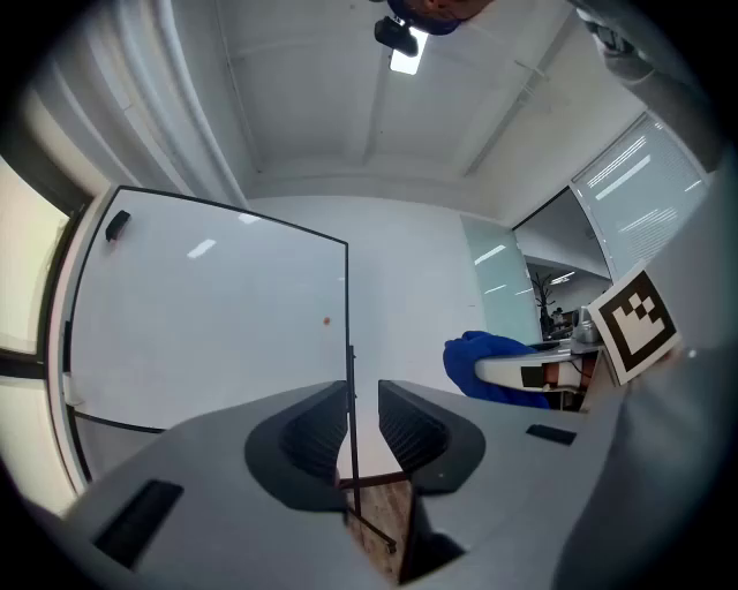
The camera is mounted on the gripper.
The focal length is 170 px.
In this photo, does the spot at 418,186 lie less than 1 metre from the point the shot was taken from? no
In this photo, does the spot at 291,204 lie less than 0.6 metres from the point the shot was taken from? no
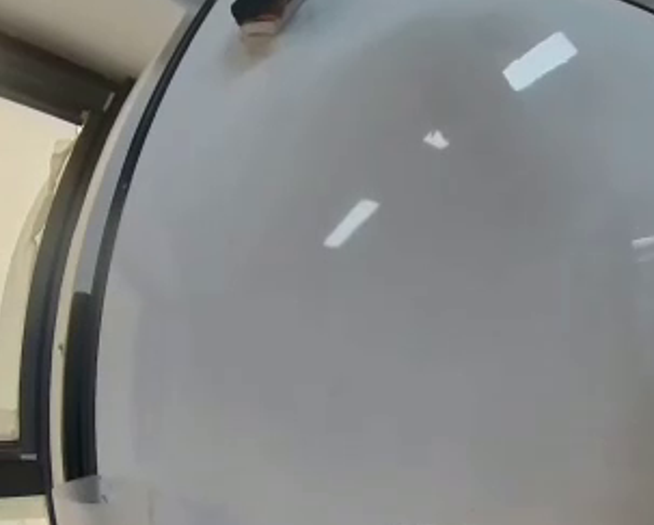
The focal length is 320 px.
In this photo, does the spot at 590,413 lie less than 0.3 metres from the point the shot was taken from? yes
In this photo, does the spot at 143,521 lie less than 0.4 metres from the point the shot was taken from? yes
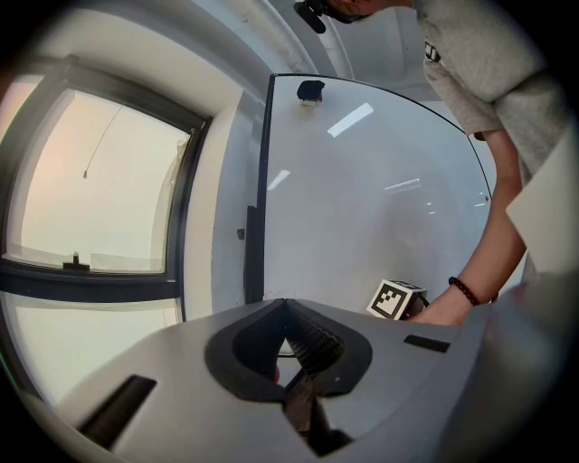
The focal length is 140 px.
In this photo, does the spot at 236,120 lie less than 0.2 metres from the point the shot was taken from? no
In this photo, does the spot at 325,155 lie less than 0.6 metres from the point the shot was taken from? yes
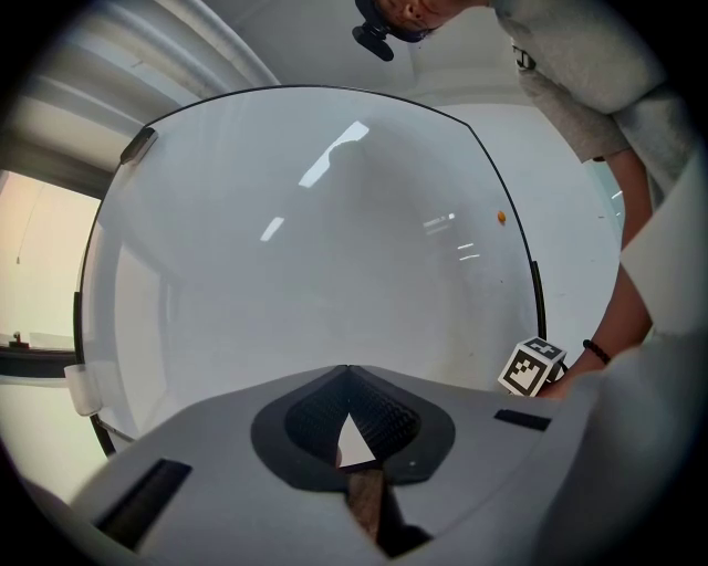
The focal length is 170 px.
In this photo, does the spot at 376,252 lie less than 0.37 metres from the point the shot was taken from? yes
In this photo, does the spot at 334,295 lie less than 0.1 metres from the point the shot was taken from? no
